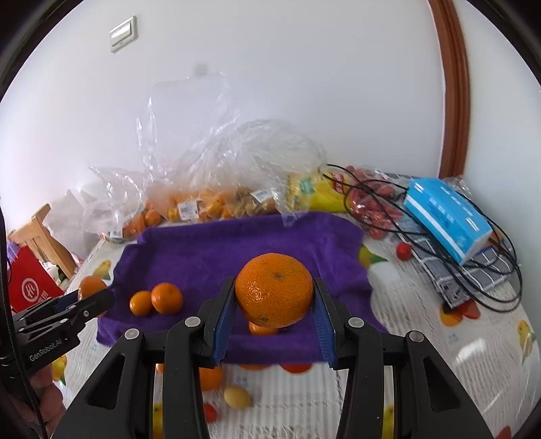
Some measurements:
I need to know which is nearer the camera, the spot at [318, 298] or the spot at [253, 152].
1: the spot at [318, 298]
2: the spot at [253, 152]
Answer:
1: the spot at [318, 298]
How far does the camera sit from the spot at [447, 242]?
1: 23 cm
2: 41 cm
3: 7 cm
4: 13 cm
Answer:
1: 23 cm
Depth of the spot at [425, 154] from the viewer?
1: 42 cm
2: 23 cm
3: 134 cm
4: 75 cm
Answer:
1: 42 cm
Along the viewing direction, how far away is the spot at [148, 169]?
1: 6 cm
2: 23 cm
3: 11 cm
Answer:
2: 23 cm
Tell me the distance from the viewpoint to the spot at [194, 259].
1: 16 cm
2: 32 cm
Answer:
2: 32 cm
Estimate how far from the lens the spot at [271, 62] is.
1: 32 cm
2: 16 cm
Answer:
1: 32 cm
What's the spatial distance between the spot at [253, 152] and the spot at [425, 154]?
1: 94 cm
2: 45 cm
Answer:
2: 45 cm
